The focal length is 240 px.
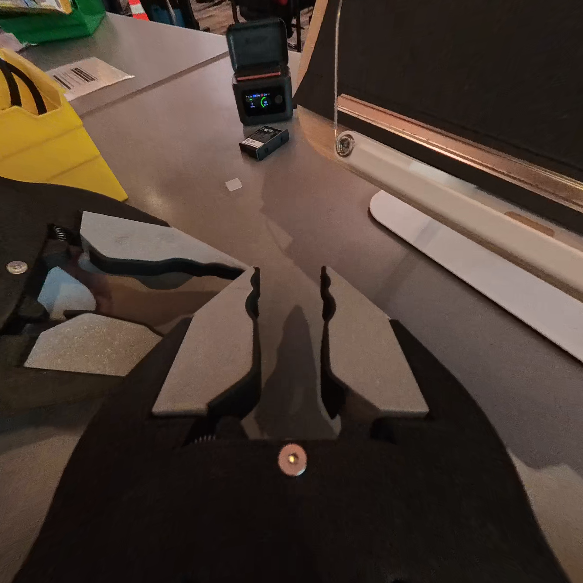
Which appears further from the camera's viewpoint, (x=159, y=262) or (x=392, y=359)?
(x=159, y=262)

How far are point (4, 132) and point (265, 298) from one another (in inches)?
9.23

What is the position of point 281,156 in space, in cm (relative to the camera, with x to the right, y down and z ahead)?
(-1.2, -16.8, 30.4)

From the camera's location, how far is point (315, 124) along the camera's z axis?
0.560 feet

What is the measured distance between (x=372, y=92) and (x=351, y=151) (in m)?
0.04

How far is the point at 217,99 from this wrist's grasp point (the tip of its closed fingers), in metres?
0.41

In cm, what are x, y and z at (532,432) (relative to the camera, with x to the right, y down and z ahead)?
(13.6, 8.0, 13.9)

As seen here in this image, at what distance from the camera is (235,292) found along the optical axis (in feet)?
0.35

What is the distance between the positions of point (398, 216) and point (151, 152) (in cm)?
33.2

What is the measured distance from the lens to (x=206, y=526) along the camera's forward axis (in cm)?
4.1

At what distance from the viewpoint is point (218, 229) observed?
0.806 feet

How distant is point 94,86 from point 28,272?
1.976 ft

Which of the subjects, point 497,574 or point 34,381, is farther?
point 34,381

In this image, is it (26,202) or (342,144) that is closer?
(26,202)

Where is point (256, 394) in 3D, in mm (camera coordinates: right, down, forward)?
(-11, 33, 78)

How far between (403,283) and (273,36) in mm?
359

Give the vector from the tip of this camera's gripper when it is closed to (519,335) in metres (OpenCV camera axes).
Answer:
(0.157, 0.044, 0.015)

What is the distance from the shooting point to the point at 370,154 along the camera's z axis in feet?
0.42

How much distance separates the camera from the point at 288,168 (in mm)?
290

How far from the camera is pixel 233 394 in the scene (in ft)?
0.22

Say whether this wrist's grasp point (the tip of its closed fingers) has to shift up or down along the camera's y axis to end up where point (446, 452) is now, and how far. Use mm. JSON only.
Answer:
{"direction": "down", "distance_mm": 50}

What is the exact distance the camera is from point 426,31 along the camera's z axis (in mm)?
116

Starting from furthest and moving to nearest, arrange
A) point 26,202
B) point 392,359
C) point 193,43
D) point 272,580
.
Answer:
point 193,43 > point 26,202 > point 392,359 > point 272,580

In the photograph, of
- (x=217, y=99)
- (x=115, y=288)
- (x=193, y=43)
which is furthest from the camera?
(x=193, y=43)

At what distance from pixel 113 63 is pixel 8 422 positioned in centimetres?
73.5

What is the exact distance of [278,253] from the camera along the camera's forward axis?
0.732ft

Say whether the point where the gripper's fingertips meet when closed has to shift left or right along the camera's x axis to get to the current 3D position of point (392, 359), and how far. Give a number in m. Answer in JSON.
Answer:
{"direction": "right", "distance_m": 0.033}
